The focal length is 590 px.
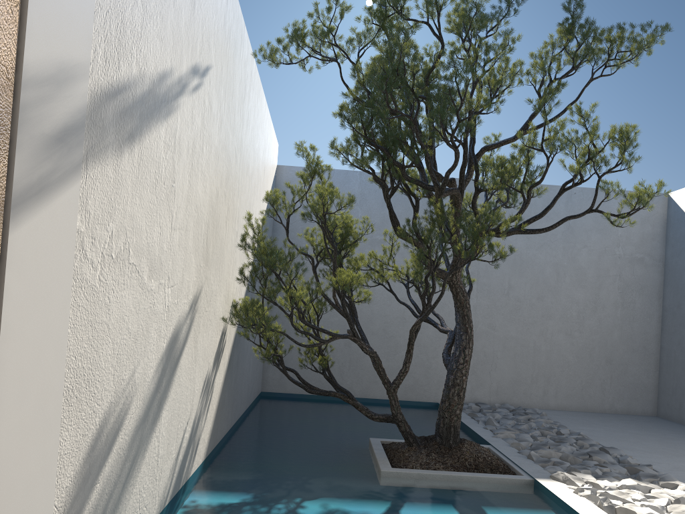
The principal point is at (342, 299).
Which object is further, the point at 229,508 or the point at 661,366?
the point at 661,366

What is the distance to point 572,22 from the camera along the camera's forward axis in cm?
381

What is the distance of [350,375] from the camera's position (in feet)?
23.5

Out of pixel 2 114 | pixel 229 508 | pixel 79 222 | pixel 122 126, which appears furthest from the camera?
pixel 229 508

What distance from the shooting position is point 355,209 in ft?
23.7

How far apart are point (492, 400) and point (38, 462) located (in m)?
6.31

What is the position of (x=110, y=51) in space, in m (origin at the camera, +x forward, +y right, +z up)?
(1.81, -0.71, 0.76)

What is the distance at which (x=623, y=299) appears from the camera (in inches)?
287

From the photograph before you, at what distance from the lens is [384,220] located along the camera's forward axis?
23.7 ft

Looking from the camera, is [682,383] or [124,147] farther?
[682,383]

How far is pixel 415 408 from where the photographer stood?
6.91 meters

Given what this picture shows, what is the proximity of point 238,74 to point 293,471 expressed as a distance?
8.87 ft

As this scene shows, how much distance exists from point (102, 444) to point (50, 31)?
125 cm

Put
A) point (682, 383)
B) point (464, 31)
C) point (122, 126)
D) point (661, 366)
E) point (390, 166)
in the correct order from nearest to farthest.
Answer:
point (122, 126) → point (390, 166) → point (464, 31) → point (682, 383) → point (661, 366)

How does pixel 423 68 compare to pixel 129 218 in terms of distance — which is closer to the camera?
pixel 129 218

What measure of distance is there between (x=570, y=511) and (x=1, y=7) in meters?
3.37

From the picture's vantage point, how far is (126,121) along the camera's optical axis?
1.98 m

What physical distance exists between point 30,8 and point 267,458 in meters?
3.30

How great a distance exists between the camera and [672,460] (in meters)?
4.71

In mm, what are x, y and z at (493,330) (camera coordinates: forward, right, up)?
(7228, 1843, -379)

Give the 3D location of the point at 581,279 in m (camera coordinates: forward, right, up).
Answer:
(7.28, 2.94, 0.25)

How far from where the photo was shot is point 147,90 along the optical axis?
7.15ft

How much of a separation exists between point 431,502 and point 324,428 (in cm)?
208
